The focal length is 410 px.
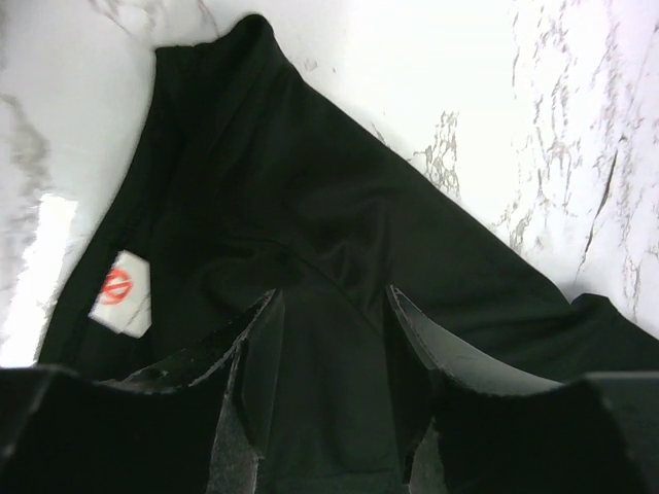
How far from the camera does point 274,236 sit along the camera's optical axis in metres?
0.192

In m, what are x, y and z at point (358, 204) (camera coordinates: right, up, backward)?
(0.012, 0.023, -0.209)

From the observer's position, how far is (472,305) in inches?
9.68

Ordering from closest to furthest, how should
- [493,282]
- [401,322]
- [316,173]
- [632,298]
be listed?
[401,322] < [316,173] < [493,282] < [632,298]

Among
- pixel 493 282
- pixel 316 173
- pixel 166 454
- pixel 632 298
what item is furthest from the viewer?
pixel 632 298

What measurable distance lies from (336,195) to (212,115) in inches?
2.70

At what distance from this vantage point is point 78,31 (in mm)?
150

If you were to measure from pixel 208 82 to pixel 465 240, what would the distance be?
0.527ft

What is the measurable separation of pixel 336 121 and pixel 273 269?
0.077 m

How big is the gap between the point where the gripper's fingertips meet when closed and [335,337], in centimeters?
7.1

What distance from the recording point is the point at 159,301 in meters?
0.175

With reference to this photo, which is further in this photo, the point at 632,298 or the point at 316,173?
the point at 632,298

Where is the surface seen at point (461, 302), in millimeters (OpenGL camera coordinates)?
(76, -32, -243)

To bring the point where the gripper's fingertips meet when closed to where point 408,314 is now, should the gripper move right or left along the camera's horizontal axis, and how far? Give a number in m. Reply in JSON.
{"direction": "right", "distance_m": 0.022}

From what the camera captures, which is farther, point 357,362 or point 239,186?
point 357,362

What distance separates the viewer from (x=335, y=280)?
210 mm

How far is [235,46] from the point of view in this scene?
0.169m

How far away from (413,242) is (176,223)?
124mm

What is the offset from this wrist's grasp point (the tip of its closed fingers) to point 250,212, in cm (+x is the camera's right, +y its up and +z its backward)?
(-3.7, 3.5, -3.7)

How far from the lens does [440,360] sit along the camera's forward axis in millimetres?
83

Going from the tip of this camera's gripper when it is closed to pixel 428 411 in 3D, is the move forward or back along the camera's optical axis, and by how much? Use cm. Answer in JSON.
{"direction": "back", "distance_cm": 7.5}

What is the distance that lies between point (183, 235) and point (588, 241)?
0.920 ft

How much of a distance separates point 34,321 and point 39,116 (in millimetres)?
79

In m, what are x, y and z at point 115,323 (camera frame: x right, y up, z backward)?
(-0.094, -0.032, -0.171)

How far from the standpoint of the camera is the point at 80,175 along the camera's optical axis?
15.8cm

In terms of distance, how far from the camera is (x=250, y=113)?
0.174m

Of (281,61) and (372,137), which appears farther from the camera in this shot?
(372,137)
